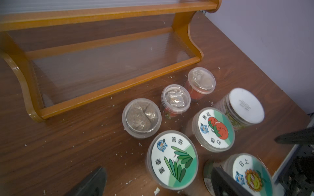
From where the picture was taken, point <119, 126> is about 26.1 centimeters away.
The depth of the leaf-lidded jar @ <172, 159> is 17.3 centimeters.
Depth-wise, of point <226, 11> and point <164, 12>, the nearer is point <164, 12>.
